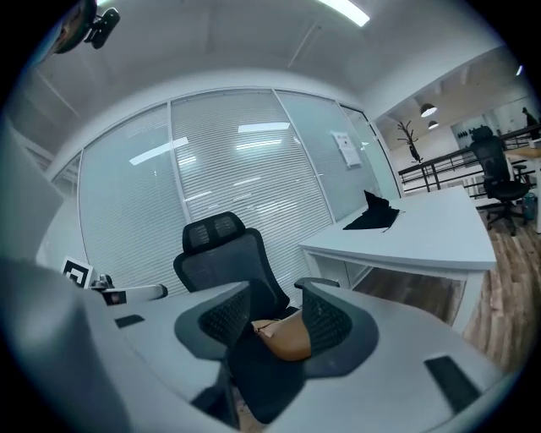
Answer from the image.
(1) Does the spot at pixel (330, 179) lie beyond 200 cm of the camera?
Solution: No.
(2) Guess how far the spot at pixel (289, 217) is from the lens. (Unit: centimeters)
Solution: Around 98.6 cm.
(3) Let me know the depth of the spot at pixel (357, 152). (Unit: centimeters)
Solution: Around 140.8 cm.
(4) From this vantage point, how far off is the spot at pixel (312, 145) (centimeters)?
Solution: Around 114.3 cm.
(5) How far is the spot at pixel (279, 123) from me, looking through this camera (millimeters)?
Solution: Around 1061 mm.
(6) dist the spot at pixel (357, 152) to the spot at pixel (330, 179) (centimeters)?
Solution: Around 79.7 cm.
